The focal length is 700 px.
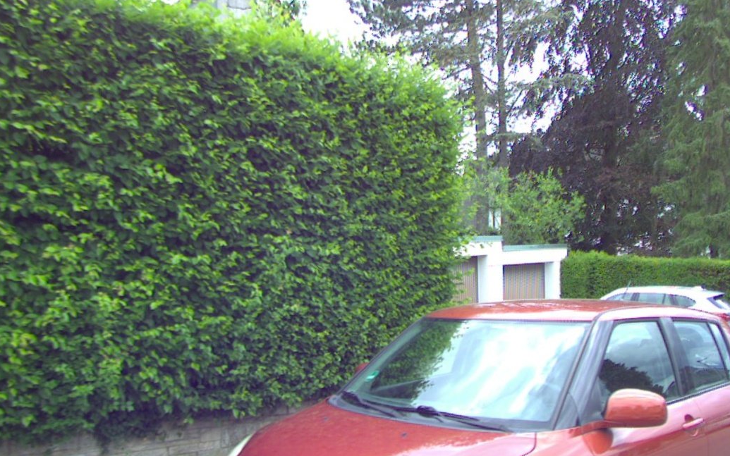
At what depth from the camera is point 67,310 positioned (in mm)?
4357

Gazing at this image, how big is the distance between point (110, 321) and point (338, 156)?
2474 mm

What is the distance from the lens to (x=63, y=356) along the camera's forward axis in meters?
4.40

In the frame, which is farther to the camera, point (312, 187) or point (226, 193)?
point (312, 187)

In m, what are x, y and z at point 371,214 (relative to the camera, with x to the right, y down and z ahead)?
(0.04, -0.11, 6.38)

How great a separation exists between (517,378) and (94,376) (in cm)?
271

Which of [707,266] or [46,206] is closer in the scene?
[46,206]

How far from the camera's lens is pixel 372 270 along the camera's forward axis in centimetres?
644

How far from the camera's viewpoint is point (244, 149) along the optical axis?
5423 millimetres

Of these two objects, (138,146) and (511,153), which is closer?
(138,146)

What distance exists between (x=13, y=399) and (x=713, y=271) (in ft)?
59.7

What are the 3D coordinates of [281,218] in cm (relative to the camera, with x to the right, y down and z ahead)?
(-69, -8, 568)

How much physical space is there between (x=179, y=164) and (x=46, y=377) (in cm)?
171

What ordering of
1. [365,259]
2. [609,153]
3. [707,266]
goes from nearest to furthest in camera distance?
[365,259] < [707,266] < [609,153]

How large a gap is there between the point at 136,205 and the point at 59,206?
54 cm

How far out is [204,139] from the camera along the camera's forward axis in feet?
16.7

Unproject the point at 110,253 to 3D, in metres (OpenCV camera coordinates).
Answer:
(-1.71, 0.16, 4.56)

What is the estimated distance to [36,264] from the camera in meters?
4.28

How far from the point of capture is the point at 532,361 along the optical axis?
4339 millimetres

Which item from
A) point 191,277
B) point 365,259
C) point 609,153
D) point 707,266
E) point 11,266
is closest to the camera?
point 11,266

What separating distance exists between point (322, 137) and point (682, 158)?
1701 centimetres

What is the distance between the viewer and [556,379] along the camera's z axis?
5.10 m

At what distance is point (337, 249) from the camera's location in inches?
228
